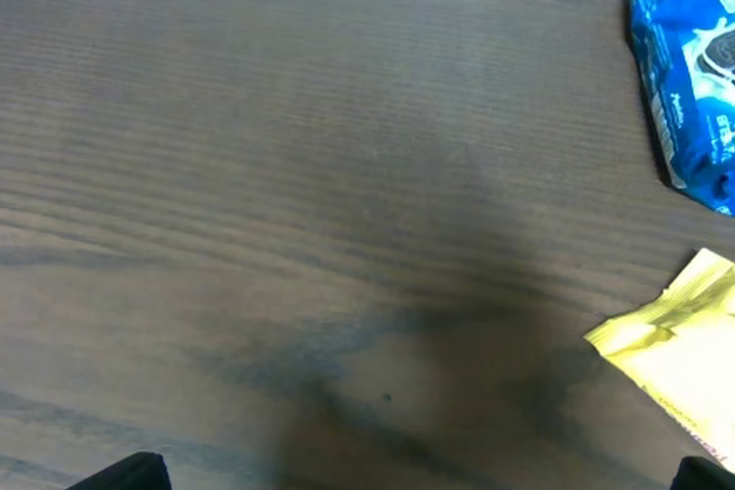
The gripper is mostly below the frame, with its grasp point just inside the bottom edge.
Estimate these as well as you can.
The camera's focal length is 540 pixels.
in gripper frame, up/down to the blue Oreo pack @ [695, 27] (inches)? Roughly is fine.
Up by 3 inches

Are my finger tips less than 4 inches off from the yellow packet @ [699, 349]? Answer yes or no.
No

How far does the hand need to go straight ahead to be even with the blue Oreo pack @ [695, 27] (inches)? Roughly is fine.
Around 8 inches

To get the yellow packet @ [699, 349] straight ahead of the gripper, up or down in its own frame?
Down

